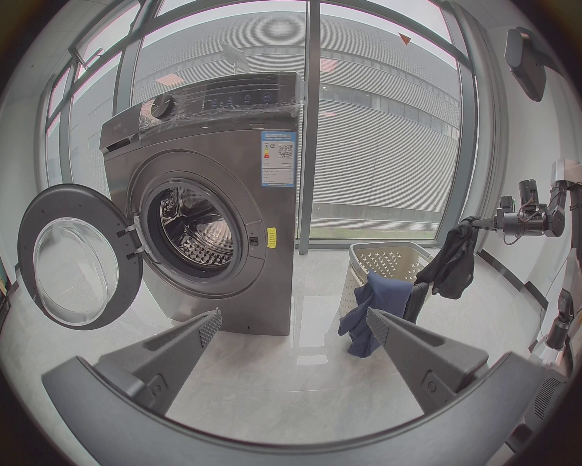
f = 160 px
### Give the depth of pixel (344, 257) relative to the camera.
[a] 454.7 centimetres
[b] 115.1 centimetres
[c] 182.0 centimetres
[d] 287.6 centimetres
[b]

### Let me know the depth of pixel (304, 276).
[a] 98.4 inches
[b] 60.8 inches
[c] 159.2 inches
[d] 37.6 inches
[d]

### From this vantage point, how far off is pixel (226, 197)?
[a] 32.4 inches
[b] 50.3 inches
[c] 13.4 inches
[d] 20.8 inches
[c]

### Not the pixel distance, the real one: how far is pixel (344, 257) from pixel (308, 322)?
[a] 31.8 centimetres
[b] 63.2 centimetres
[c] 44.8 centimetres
[b]

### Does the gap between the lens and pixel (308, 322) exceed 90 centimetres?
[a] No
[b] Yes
[a]

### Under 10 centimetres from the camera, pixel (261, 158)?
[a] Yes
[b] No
[b]

